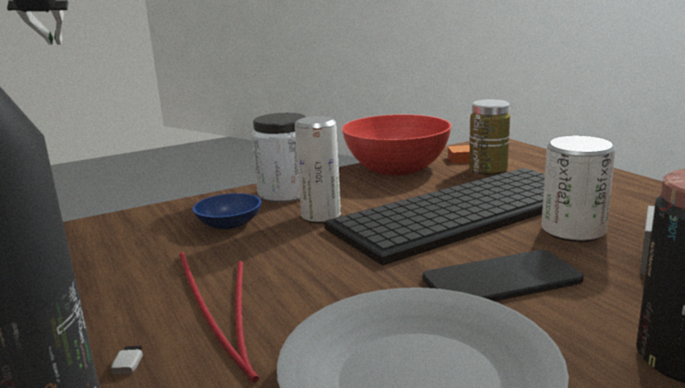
Question: What's the distance to the bowl at 226,208 from the camera position? Roughly is fine. Don't use digits.
Answer: Eight hundred thirty-four millimetres

Question: What is the Euclidean distance between the jar at 489,137 and the point at 470,298? Roughly is fine. Don't use digits.
Answer: Four hundred thirty-five millimetres

Question: Along the viewing direction, how far away is the point at 679,200? Roughly is fine. Don't use digits.
Answer: Four hundred twenty-four millimetres

Question: Find the distance between the point at 470,366 and the bowl at 226,208. Roughly is fine. Don't use digits.
Answer: Four hundred fifty-six millimetres

Question: Is the plug at 127,360 in front of the jar at 489,137, as seen from the camera? Reply YES or NO.
Answer: YES

Question: Could you figure out which of the point at 470,366 and the point at 472,107 is farther away?
Answer: The point at 472,107

Question: Tell me the distance from the viewpoint to the point at 119,269. Roughly is fine. Don't use digits.
Answer: Six hundred ninety millimetres

